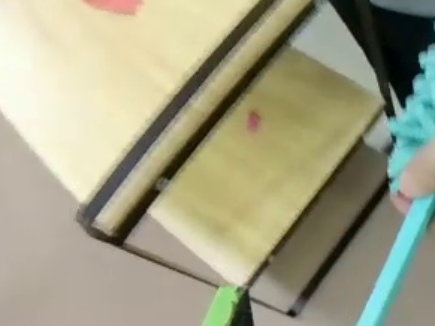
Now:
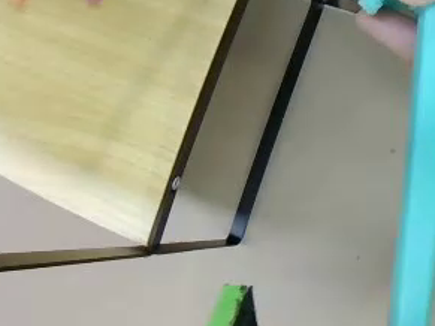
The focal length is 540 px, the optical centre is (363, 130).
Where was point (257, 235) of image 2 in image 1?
[309, 317]
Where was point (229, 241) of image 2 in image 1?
[289, 313]
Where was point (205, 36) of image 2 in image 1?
[316, 175]
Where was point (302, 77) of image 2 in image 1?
[375, 215]
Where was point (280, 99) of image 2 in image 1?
[354, 226]
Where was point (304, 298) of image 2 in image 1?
out of view
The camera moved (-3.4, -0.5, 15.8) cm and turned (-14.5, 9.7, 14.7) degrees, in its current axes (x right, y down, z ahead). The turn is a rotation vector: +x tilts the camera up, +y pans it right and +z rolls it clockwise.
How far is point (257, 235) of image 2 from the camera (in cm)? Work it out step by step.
In image 1: (309, 317)
Lens distortion: too large to triangulate
Estimated depth ≈ 41.2 cm
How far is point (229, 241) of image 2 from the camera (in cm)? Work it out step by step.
In image 1: (289, 313)
Lens distortion: too large to triangulate
Estimated depth ≈ 39.9 cm
